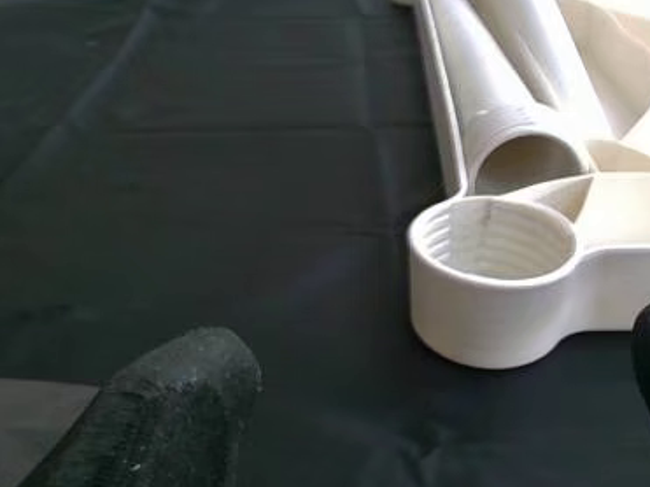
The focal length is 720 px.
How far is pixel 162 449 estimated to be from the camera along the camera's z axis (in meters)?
0.071

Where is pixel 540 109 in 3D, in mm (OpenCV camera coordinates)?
(91, -56, 295)

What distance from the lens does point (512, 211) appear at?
239 mm

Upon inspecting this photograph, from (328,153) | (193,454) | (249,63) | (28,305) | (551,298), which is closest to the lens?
(193,454)

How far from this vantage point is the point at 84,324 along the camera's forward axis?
258mm

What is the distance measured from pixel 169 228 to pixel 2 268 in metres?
0.065

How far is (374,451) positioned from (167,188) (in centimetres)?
18.4

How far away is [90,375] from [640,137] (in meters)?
0.261

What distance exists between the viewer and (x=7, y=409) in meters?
0.222

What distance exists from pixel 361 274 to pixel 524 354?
0.075 meters

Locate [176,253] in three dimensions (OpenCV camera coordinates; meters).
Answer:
(-0.059, 0.004, 0.295)

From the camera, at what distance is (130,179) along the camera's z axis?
1.152 ft

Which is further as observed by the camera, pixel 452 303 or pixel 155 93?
pixel 155 93

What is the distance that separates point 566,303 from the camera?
0.221 m

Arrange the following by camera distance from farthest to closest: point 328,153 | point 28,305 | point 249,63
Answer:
point 249,63, point 328,153, point 28,305

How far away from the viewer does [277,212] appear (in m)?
0.318

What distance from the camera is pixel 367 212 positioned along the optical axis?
12.42 inches

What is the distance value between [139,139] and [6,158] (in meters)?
0.064

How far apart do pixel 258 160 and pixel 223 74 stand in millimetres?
129

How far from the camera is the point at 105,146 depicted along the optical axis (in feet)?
1.256

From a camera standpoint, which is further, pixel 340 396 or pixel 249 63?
pixel 249 63

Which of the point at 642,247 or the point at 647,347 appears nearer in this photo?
the point at 647,347

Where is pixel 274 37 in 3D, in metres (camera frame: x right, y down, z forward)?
(-0.036, -0.148, 0.528)
